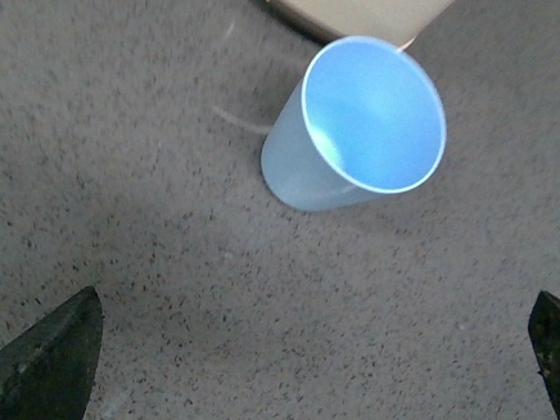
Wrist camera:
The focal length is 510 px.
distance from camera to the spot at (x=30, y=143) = 10.0 inches
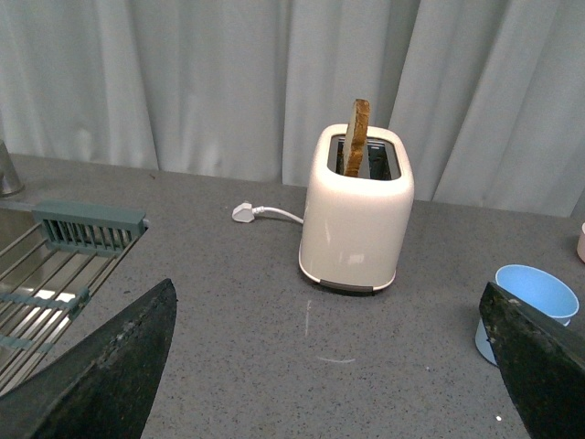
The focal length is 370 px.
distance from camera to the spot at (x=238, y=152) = 29.2 inches
